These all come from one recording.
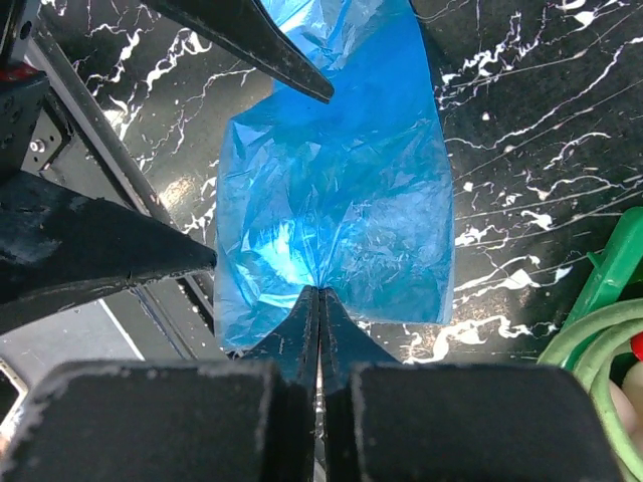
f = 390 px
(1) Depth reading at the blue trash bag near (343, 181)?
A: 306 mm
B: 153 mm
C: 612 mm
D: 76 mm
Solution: B
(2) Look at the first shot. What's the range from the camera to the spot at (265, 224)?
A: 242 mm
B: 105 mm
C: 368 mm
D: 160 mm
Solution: D
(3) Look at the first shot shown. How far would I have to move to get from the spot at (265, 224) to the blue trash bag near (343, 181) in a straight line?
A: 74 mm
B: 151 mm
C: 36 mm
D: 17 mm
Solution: C
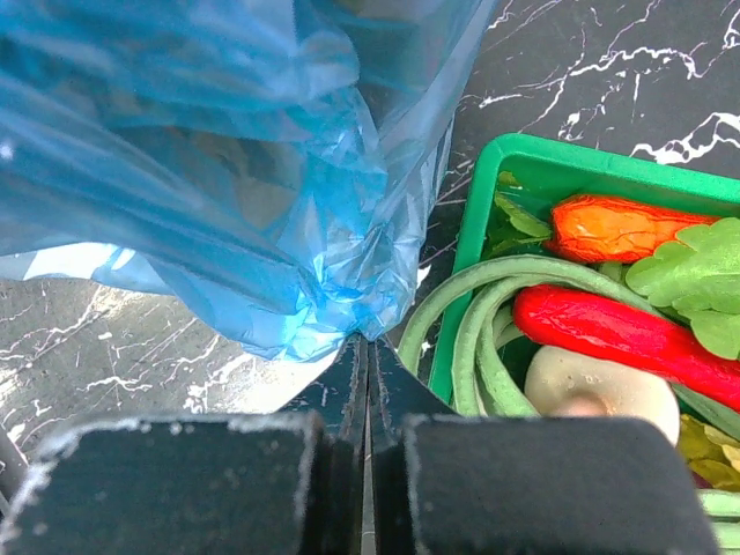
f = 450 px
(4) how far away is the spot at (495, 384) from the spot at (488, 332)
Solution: 27 mm.
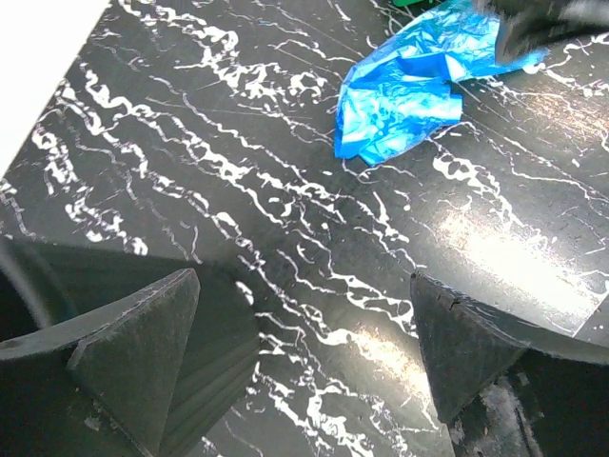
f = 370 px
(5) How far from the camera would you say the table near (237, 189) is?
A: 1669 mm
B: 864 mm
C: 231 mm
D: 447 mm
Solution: D
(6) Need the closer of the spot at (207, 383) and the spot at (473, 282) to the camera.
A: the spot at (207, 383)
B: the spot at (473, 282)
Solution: A
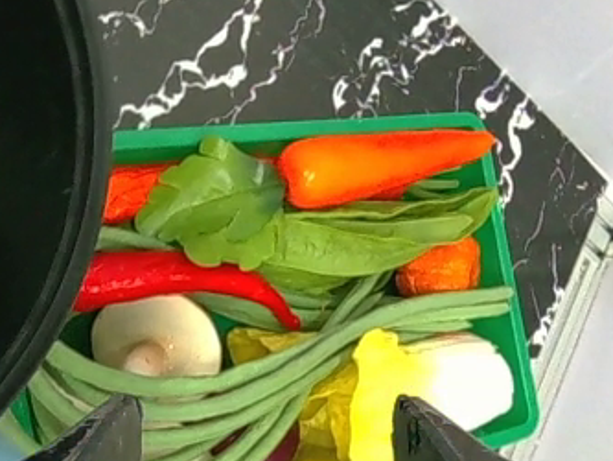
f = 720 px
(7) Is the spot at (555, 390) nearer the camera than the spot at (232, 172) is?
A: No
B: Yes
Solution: A
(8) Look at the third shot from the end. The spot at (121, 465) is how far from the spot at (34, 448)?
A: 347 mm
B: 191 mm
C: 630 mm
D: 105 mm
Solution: A
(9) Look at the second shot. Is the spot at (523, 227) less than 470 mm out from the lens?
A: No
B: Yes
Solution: B
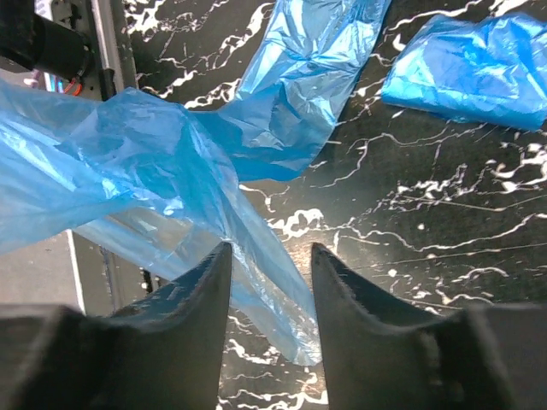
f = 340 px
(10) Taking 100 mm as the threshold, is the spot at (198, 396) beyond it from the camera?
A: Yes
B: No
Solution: B
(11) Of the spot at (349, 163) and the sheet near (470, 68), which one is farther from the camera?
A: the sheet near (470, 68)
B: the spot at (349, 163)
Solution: B
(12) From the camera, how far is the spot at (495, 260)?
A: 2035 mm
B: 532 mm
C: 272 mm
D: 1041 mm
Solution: C
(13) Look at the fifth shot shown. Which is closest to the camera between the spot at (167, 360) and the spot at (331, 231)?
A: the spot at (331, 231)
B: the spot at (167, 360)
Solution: B
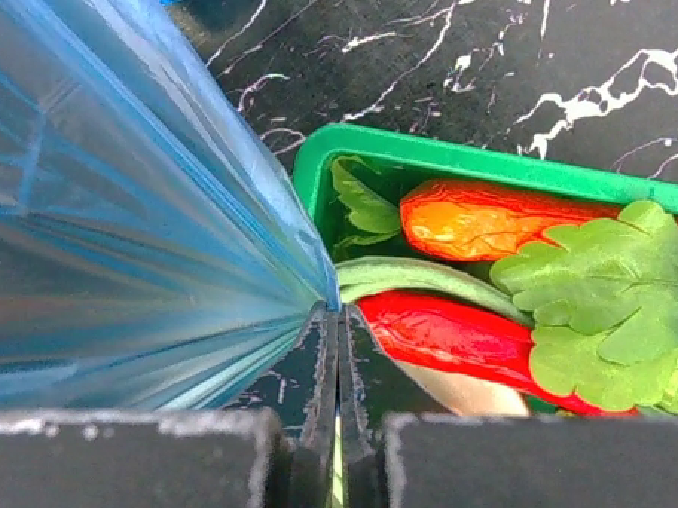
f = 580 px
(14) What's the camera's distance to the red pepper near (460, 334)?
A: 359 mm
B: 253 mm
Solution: B
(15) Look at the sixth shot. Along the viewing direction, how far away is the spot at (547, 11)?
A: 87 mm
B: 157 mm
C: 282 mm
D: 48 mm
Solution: C
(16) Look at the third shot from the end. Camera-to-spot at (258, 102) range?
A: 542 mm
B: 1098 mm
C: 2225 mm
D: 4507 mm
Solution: A
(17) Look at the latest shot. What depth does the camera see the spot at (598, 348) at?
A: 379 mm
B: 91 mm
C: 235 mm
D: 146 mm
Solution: C
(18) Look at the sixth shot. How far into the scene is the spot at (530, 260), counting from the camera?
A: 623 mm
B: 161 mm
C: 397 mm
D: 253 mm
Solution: D
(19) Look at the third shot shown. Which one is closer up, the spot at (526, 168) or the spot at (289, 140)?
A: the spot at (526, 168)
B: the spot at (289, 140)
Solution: A
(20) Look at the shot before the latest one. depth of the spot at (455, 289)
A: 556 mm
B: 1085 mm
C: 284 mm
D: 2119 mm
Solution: C
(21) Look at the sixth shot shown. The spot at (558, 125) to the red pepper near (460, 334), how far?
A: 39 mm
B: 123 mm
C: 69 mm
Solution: B
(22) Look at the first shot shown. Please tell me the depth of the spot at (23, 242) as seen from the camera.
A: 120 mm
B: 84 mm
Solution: A
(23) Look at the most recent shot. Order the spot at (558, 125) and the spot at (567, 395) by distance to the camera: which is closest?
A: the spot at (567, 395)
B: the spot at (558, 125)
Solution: A
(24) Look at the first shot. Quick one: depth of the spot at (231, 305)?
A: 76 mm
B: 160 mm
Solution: B
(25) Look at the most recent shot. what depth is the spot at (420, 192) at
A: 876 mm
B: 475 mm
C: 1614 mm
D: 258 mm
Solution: D
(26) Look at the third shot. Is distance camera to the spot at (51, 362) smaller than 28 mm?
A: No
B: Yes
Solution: A
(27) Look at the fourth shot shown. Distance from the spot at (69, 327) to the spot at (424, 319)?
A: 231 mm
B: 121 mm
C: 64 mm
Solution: A
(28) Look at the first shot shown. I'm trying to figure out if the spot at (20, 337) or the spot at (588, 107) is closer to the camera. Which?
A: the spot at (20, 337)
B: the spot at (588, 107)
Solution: B
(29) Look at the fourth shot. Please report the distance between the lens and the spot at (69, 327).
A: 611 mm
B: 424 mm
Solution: B
